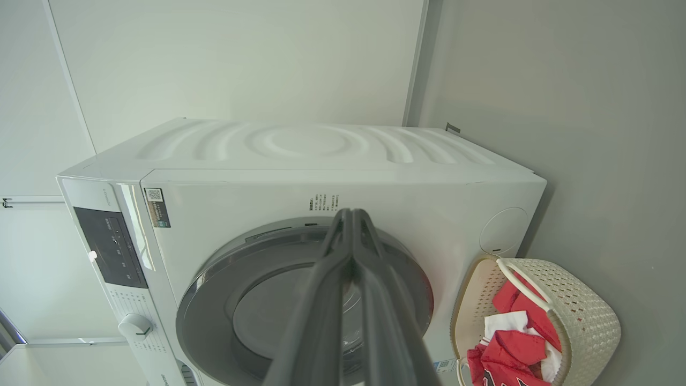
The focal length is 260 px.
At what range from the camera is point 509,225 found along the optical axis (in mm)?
367

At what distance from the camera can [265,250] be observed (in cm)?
28.9

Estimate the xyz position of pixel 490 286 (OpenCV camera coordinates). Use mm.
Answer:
(227, 143, 393)

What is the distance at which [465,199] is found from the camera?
0.331 metres

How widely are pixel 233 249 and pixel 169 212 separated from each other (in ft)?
0.273

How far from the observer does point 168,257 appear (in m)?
0.313

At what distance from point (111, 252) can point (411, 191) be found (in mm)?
362

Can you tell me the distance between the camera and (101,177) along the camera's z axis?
0.893ft

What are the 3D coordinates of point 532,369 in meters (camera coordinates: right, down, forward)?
(0.260, 0.238, 0.340)

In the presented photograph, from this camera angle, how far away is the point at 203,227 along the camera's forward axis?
302mm

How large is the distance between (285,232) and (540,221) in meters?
0.394

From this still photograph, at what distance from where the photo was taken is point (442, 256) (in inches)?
14.53

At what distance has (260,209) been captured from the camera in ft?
0.988

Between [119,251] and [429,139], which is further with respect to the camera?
[429,139]

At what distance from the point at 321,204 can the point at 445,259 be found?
0.660 feet

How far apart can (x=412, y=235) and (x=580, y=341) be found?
208 mm

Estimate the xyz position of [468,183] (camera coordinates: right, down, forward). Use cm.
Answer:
(15.7, -1.0, 32.1)

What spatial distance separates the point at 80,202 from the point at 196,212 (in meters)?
0.121

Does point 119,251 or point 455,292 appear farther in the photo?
point 455,292

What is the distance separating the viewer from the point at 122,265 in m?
0.312
